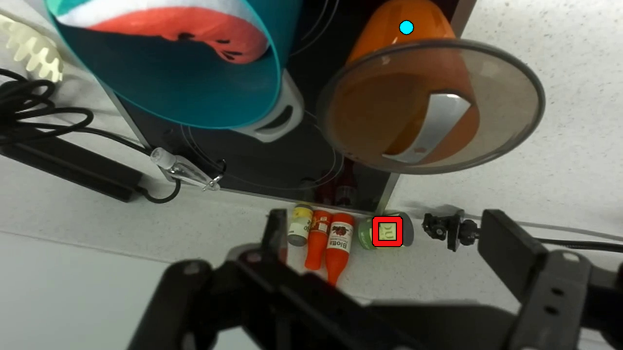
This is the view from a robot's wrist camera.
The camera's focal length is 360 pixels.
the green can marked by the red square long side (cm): 7.2
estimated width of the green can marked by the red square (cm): 4.1
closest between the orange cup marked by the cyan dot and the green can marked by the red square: orange cup
